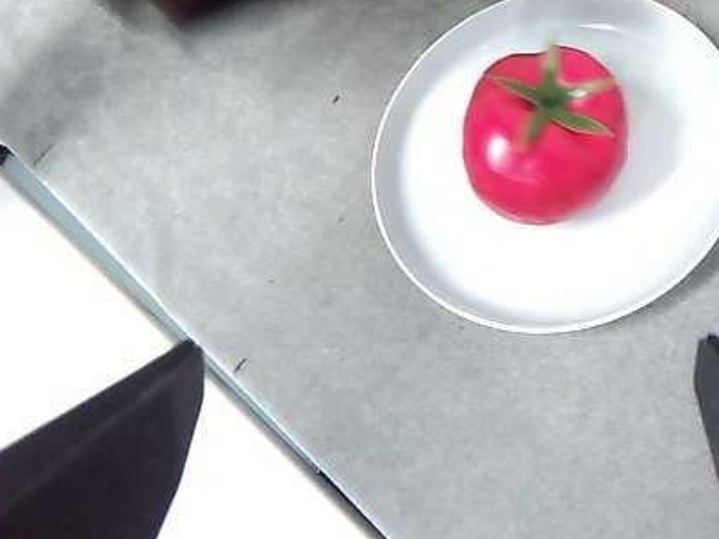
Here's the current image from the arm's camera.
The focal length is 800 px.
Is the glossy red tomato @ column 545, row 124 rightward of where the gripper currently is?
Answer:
Yes
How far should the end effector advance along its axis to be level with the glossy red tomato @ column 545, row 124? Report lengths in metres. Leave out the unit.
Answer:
0.229
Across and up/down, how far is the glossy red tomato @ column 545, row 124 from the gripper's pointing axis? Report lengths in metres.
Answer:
right by 0.041 and down by 0.035
